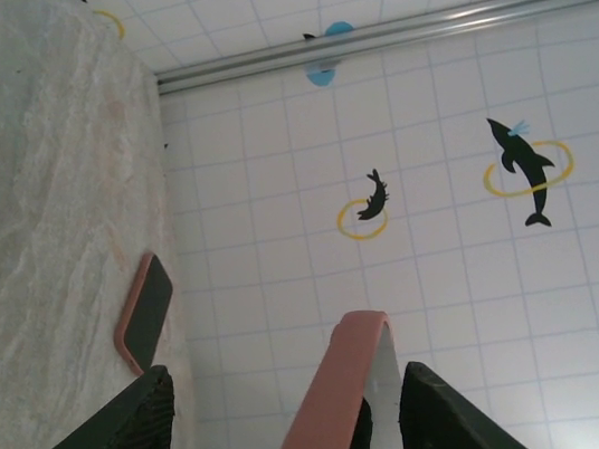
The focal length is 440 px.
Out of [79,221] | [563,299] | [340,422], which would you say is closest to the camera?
[340,422]

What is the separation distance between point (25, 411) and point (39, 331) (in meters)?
0.06

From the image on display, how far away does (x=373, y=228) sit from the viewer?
716 mm

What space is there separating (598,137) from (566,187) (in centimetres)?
9.0

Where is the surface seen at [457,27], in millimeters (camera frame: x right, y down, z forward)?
(251, -314, 712)

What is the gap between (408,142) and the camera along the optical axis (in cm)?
72.3

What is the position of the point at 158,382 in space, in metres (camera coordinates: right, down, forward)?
(-0.027, 0.030, 0.082)

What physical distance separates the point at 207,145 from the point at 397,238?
1.175 feet

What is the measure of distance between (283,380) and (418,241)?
313mm

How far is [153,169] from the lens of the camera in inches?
25.09

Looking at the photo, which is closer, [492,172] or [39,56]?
[39,56]

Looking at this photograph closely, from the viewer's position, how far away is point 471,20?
2.315ft

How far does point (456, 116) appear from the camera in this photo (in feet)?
2.36

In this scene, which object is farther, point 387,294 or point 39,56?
point 387,294

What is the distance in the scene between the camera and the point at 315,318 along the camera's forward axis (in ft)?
2.33

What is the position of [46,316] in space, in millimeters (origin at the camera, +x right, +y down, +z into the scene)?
(-215, 78, 359)

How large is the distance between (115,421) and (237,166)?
27.56 inches

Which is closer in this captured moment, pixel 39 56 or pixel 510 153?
pixel 39 56

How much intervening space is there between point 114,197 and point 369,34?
1.571ft

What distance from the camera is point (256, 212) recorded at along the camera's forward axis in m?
0.74

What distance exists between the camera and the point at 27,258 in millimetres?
349

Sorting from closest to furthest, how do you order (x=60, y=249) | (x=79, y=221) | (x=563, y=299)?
1. (x=60, y=249)
2. (x=79, y=221)
3. (x=563, y=299)

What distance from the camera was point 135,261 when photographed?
0.53 metres
